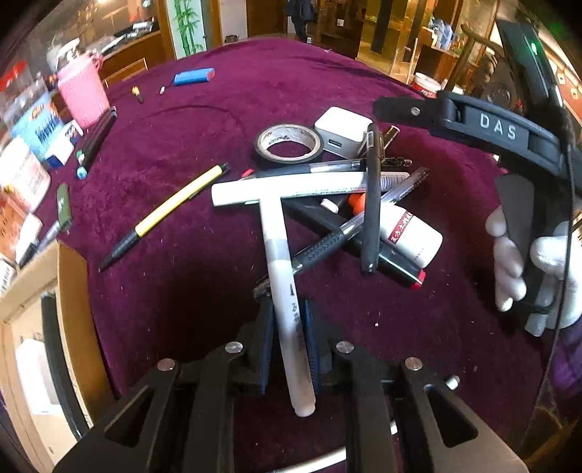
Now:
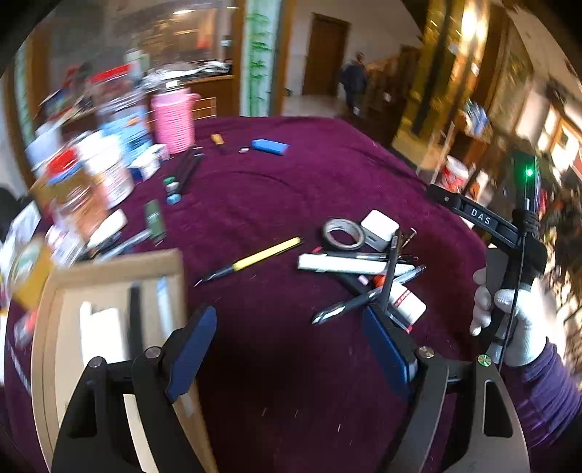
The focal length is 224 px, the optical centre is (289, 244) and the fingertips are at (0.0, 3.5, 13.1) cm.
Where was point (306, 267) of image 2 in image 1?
[227, 203]
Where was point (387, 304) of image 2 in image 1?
[379, 240]
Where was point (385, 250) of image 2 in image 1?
[358, 155]
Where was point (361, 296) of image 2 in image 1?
[330, 236]
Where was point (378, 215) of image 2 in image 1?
[339, 112]
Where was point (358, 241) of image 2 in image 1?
[312, 148]
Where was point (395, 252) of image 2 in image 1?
[374, 154]
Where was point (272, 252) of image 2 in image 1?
[185, 195]
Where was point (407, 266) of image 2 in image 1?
[398, 174]
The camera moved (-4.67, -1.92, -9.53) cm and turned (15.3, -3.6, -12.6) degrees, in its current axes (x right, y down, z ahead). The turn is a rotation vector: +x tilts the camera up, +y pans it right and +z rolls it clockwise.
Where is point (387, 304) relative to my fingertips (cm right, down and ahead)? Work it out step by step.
Match in image 1: (379, 240)
Lens distortion: too large to triangulate
Depth ≈ 20.4 cm
Right of the camera ≈ 9.9 cm
Down from the camera ≈ 6.0 cm
From the fingertips = (right, down, depth) - fingertips = (9.9, 6.0, 20.4) - (0.0, 3.5, 13.1) = (9.9, 2.5, 7.3) cm
Between the fingers? no
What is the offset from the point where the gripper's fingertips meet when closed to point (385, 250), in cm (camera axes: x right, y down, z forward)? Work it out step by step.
Match in image 1: (358, 155)
Lens distortion: too large to triangulate
Depth ≈ 28.2 cm
Right of the camera ≈ 12.9 cm
Down from the camera ≈ 0.7 cm
From the fingertips = (right, down, depth) - fingertips = (12.9, 0.7, 28.2) - (0.0, 3.5, 13.1) = (12.9, -2.8, 15.1) cm
Between the fingers? no
